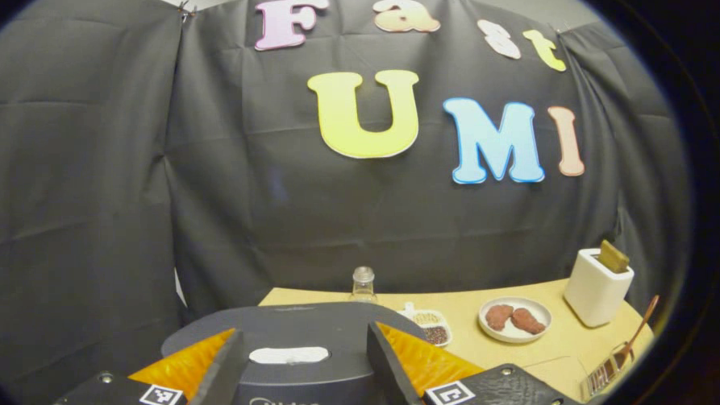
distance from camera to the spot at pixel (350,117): 29.2 inches
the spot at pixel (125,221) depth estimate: 21.4 inches
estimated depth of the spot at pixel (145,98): 24.2 inches
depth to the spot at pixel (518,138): 30.0 inches
